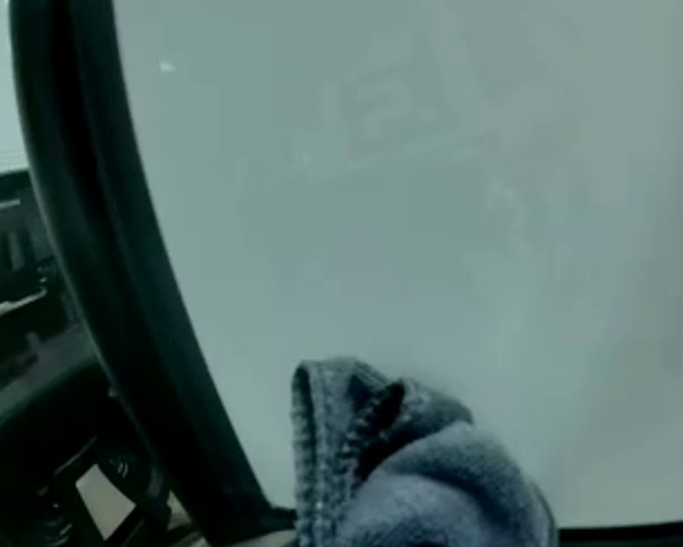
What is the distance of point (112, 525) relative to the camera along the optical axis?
0.510 metres

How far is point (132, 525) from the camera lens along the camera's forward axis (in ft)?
1.832

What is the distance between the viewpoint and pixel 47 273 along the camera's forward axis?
41.6 centimetres

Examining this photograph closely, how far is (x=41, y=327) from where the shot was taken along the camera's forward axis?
3.205 feet

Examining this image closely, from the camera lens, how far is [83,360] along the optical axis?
1.922 ft

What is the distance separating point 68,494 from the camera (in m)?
0.454

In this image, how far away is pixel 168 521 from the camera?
66.5cm

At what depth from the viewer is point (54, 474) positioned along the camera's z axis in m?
0.449

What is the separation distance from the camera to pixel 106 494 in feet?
1.716
